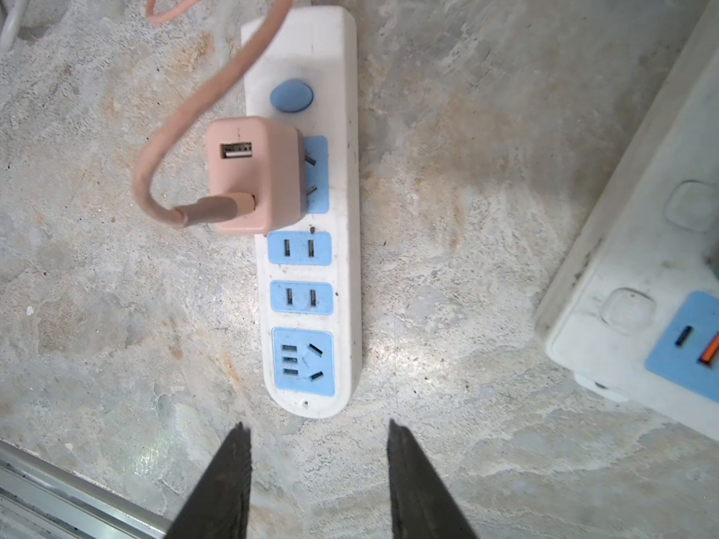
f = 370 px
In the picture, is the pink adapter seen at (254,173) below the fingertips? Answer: no
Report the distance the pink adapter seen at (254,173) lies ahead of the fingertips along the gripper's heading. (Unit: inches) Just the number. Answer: 2.8
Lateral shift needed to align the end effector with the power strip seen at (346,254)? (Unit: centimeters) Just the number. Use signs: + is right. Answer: 1.1
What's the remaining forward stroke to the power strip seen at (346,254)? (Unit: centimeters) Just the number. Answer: 9.6
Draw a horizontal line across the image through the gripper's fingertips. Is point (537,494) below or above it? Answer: below
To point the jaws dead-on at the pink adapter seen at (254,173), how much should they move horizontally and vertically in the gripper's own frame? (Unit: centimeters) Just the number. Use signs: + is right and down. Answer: (-2.6, -4.5)
